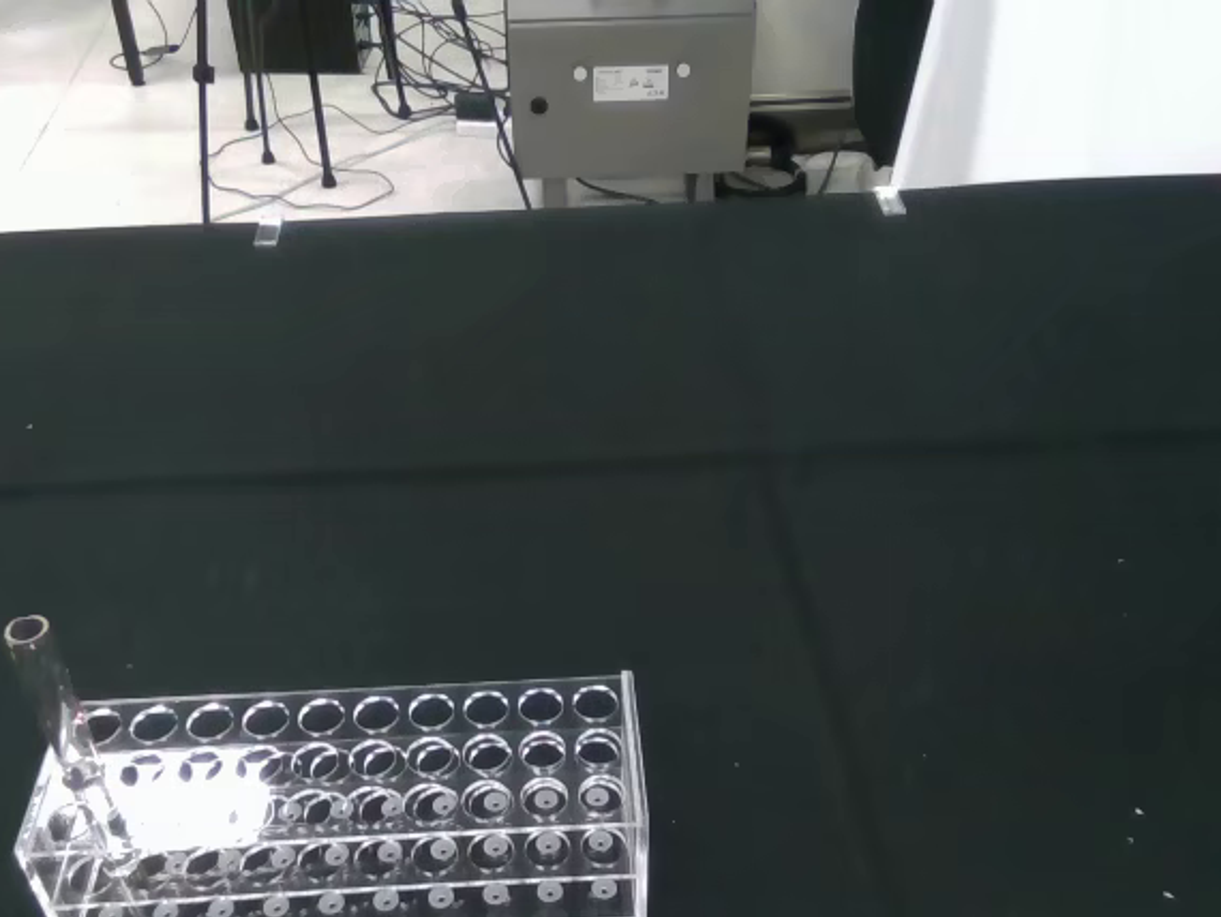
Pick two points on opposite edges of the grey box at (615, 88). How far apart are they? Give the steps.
True size ≈ 42.4 cm
Endpoints: (510, 88), (750, 88)
Size in the image = 750 − 510 = 240 px
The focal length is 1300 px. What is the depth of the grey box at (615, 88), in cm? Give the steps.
Distance from the camera = focal length × true size ÷ size in the image = 1300 × 42.4 ÷ 240 = 229.7 cm
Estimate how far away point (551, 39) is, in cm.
223.2
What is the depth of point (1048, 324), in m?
0.92
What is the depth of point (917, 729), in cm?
64.6
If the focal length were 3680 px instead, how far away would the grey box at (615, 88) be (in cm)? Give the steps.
Distance from the camera = focal length × true size ÷ size in the image = 3680 × 42.4 ÷ 240 = 650.1 cm
